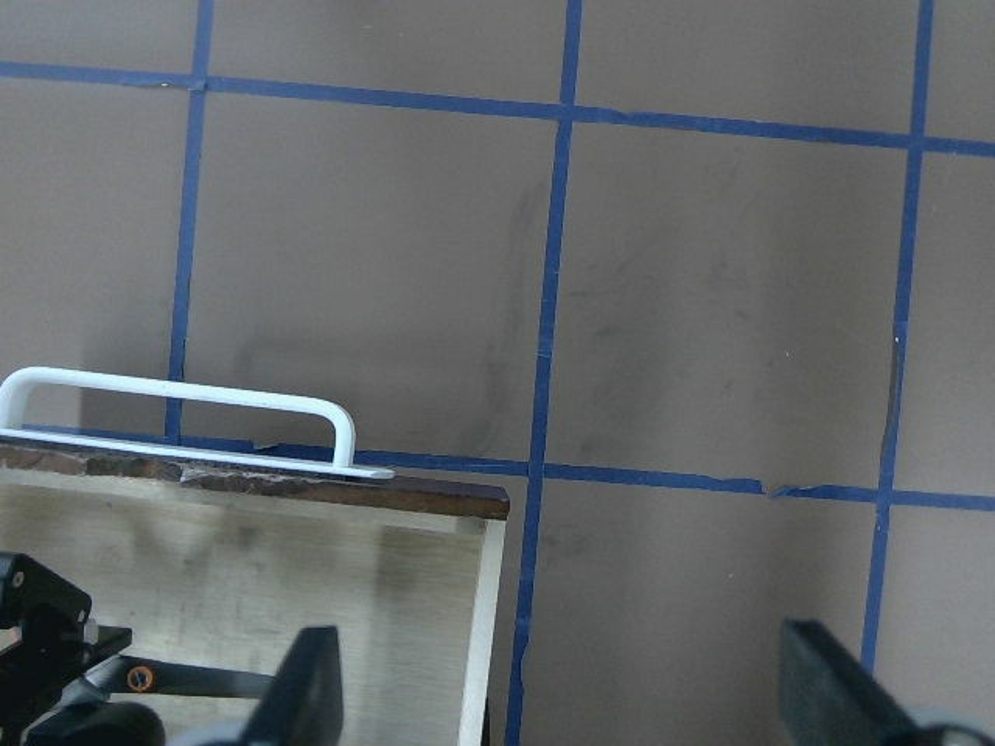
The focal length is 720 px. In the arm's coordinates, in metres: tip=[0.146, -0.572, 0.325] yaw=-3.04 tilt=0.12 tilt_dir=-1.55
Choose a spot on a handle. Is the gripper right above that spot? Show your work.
Handle: pixel (22, 381)
Going straight down, the gripper lands at: (516, 470)
Error right in the image ≈ -0.234 m
Error up in the image ≈ 0.062 m
Image right, in the arm's axes = (cos(yaw), sin(yaw)) = (cos(-3.04), sin(-3.04)) = (-0.995, -0.101)
Image up, in the arm's axes = (-sin(yaw), cos(yaw)) = (0.101, -0.995)
Move = error right · image right + error up · image up = -0.234 · (-0.995, -0.101) + 0.062 · (0.101, -0.995) = (0.239, -0.038) m
Goal = tip + move = (0.146, -0.572) + (0.239, -0.038) = (0.385, -0.610) m
Distance to move = √(0.239² + (-0.038)²) = 0.242 m
Lined up (within 0.02 m)? 0.242 ≥ 0.02, so no
